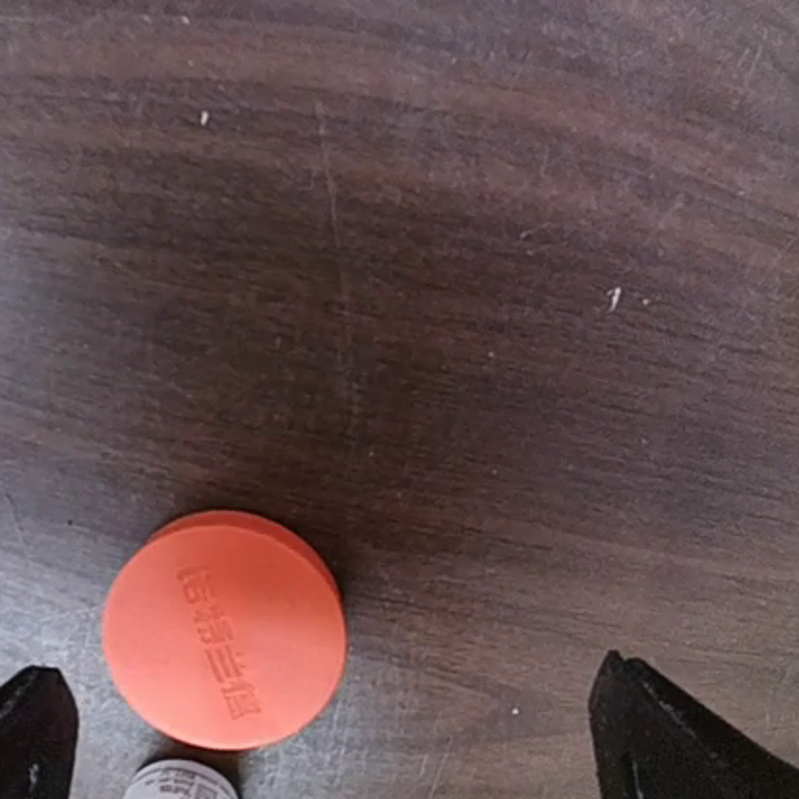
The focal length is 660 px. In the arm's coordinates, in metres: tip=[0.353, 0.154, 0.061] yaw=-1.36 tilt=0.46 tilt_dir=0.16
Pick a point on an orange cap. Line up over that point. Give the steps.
Orange cap: at (225, 633)
Where the gripper would land: (328, 634)
Error right in the image ~ -0.020 m
Error up in the image ~ 0.000 m
Image right, in the arm's axes = (cos(yaw), sin(yaw)) = (cos(-1.36), sin(-1.36)) = (0.209, -0.978)
Image up, in the arm's axes = (-sin(yaw), cos(yaw)) = (0.978, 0.209)
Move = error right * image right + error up * image up = -0.020 * (0.209, -0.978) + 0.000 * (0.978, 0.209) = (-0.004, 0.020) m
Goal = tip + move = (0.353, 0.154) + (-0.004, 0.020) = (0.349, 0.174) m
Length of the move = sqrt((-0.004)**2 + 0.020**2) = 0.02040 m
Already lined up (within 0.02 m)? 0.02040 >= 0.02, so no
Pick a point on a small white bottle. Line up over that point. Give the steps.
Small white bottle: at (173, 794)
Where the gripper would land: (328, 634)
Error right in the image ~ -0.036 m
Error up in the image ~ -0.043 m
Image right, in the arm's axes = (cos(yaw), sin(yaw)) = (cos(-1.36), sin(-1.36)) = (0.209, -0.978)
Image up, in the arm's axes = (-sin(yaw), cos(yaw)) = (0.978, 0.209)
Move = error right * image right + error up * image up = -0.036 * (0.209, -0.978) + (-0.043) * (0.978, 0.209) = (-0.050, 0.026) m
Goal = tip + move = (0.353, 0.154) + (-0.050, 0.026) = (0.303, 0.180) m
Length of the move = sqrt((-0.050)**2 + 0.026**2) = 0.056 m
Already lined up (within 0.02 m)? 0.056 >= 0.02, so no
